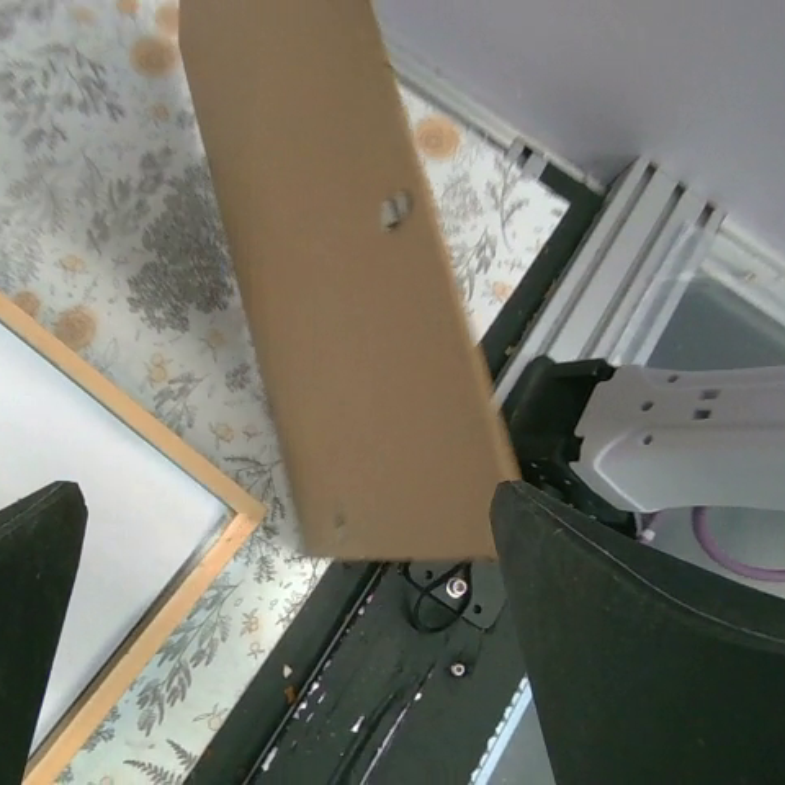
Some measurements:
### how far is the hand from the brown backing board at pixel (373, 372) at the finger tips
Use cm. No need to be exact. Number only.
14

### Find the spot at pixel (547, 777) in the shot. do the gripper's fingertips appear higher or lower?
higher

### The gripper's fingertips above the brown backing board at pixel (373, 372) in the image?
no

